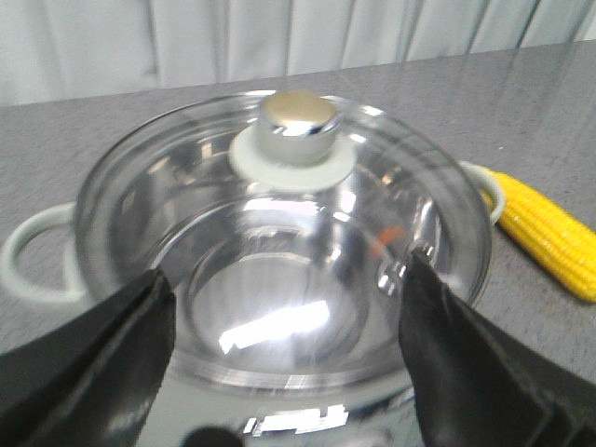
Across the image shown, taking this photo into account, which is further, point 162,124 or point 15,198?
point 15,198

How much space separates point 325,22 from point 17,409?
68.2 cm

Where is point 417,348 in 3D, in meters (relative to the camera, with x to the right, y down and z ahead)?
(0.028, 0.034, 0.107)

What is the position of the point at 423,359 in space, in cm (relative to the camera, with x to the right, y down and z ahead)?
(2.8, 3.5, 10.3)

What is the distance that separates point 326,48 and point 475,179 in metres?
0.444

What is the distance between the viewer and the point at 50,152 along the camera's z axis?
50.9 cm

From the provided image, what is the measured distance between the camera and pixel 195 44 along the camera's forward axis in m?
0.612

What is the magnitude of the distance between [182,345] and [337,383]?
0.068 m

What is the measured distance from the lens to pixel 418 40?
0.764 m

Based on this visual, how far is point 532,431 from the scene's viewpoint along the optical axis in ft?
0.225

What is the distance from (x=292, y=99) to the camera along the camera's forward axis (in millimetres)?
247

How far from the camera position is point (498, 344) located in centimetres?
8.2

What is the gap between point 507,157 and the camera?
22.60 inches

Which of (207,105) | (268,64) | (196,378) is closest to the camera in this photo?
(196,378)

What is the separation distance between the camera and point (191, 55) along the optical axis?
2.037 ft

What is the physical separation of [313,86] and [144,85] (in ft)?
0.785

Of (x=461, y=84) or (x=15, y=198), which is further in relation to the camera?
(x=461, y=84)

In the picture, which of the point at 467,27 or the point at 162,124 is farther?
the point at 467,27

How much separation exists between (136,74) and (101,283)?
1.517 ft

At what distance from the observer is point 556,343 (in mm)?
367

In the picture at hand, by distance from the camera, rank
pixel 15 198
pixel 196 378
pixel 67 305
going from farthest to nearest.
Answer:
pixel 15 198 > pixel 67 305 > pixel 196 378

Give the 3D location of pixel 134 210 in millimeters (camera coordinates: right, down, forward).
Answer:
(-103, 5, 288)

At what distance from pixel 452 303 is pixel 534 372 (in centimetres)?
2.3
